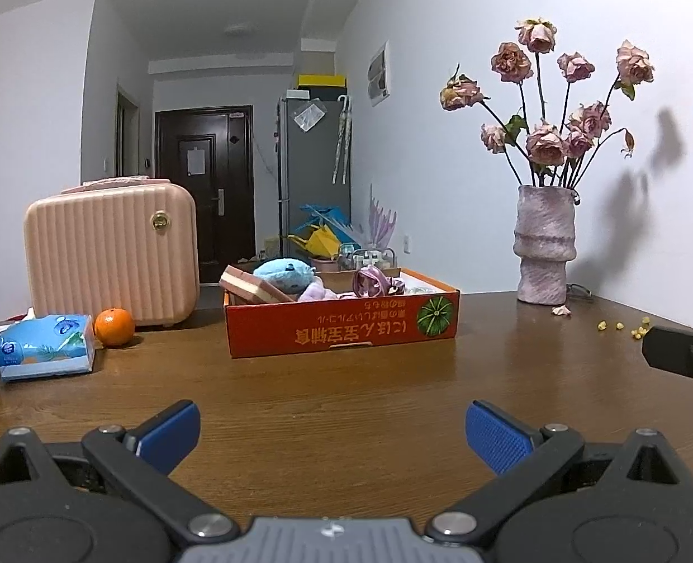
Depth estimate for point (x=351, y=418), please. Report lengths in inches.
Depth: 15.0 in.

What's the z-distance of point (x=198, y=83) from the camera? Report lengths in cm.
Depth: 442.3 cm.

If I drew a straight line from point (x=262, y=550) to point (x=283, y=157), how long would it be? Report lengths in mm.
3317 mm or so.

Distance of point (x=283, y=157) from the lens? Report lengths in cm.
The camera is 317.2 cm from point (x=283, y=157).

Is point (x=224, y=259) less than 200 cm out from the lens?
No.

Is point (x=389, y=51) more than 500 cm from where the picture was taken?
No.

